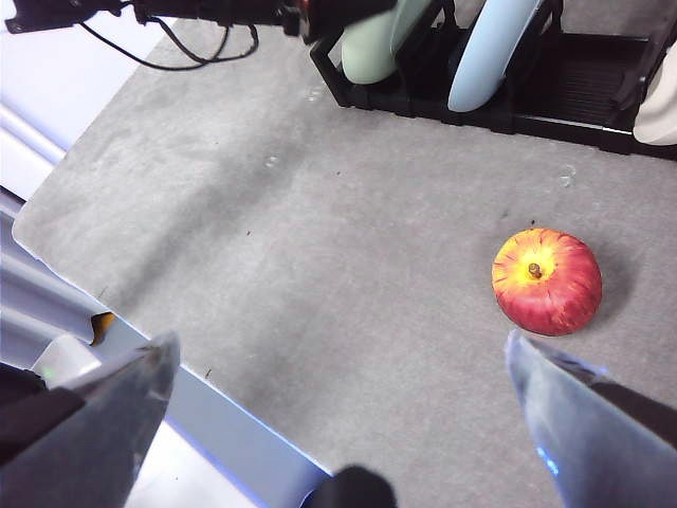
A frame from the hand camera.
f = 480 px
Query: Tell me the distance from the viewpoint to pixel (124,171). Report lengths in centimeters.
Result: 71.8cm
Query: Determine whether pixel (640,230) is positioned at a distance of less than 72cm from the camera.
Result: yes
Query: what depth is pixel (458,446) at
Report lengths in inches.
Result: 13.5in
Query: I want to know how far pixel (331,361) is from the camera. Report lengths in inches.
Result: 16.4in
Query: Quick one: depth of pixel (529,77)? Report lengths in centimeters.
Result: 45.1cm
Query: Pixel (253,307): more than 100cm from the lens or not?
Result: no
